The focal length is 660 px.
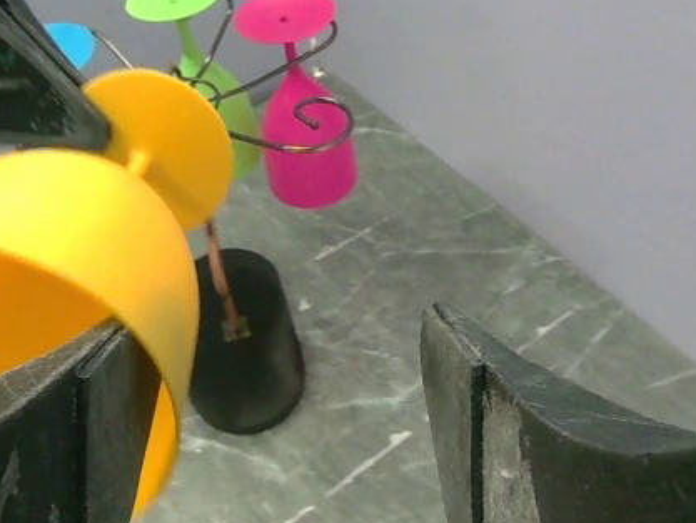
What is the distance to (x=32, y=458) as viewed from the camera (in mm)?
75

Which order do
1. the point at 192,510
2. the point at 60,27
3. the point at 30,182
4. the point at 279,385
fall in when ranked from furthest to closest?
the point at 279,385, the point at 192,510, the point at 60,27, the point at 30,182

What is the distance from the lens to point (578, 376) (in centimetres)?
66.1

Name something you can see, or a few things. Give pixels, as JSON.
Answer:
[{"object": "pink glass", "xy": [309, 162]}, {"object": "green glass", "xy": [189, 4]}]

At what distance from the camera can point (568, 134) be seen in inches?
25.68

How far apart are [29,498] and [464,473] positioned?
0.222 ft

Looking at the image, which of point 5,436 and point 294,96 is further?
point 294,96

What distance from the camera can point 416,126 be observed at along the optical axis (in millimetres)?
868

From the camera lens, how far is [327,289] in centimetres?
73.3

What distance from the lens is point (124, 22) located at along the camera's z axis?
2.505 ft

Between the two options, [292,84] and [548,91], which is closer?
[292,84]

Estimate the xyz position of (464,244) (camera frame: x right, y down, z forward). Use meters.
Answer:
(0.134, -0.020, 0.766)

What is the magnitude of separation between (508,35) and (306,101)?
254 millimetres

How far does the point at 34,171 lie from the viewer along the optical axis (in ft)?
0.542

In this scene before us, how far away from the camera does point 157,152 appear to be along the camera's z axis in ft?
0.877

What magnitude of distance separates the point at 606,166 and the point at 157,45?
1.808 ft

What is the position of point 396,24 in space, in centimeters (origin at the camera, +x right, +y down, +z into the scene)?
(5.8, -28.8, 78.7)

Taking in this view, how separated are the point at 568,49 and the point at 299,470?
456 millimetres
